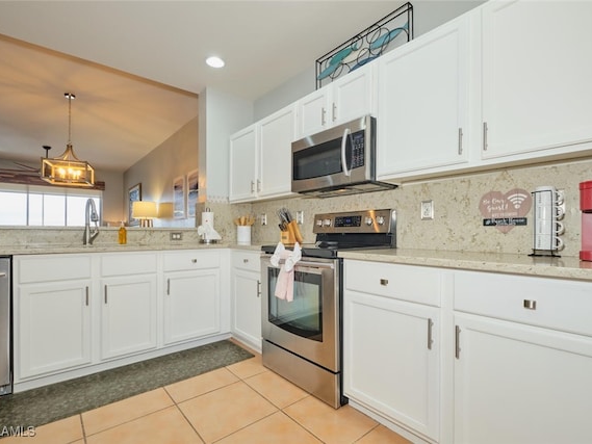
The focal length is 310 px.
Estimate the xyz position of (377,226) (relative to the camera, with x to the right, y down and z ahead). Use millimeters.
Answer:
(559, 29, 2120)

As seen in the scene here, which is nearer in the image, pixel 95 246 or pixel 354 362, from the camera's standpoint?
pixel 354 362

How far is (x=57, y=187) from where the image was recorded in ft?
23.5

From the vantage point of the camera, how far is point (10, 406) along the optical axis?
1778 millimetres

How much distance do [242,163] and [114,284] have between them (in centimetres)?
154

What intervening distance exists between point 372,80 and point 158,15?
1.56 meters

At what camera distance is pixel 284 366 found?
2.07 metres

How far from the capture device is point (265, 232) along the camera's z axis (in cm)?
331

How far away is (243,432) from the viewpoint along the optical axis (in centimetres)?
154

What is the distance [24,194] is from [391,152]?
26.7 ft

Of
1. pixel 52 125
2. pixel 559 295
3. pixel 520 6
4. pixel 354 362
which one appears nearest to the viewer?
pixel 559 295

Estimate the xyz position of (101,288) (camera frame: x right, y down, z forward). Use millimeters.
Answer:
(-1383, 474, 2190)

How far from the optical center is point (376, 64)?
1863 mm

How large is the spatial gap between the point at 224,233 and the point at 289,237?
3.75 feet

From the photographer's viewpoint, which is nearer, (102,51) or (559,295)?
(559,295)

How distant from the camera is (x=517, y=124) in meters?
1.32

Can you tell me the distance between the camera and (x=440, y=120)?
1574mm

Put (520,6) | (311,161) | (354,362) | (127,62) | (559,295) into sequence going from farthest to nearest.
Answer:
(127,62) → (311,161) → (354,362) → (520,6) → (559,295)

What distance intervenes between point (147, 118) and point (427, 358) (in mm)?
4638

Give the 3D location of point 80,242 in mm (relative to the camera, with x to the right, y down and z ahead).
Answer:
(-1770, 171, 2532)

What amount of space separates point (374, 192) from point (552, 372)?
1437 mm

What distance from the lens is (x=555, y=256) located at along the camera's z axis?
1.38 metres

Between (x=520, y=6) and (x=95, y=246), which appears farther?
(x=95, y=246)
